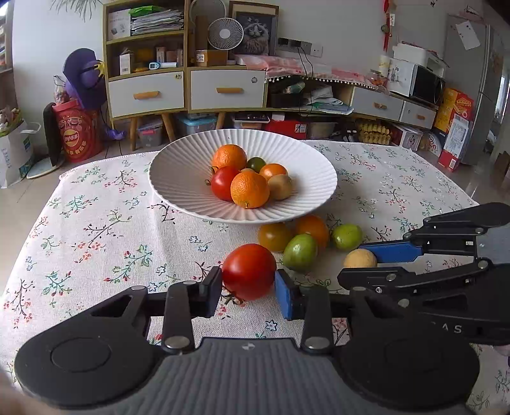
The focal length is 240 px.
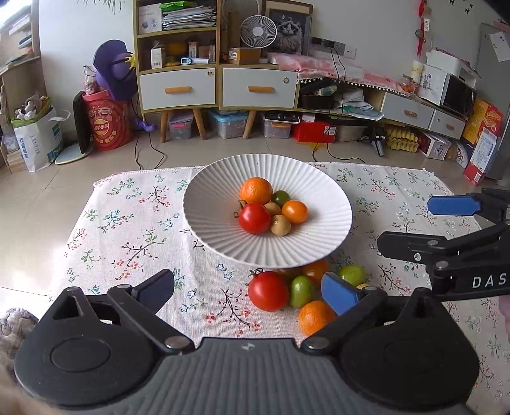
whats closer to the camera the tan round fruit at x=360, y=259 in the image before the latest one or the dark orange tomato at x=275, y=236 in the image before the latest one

That's the tan round fruit.

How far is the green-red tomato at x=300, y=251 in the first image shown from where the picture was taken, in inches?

Somewhere near 7.0 inches.

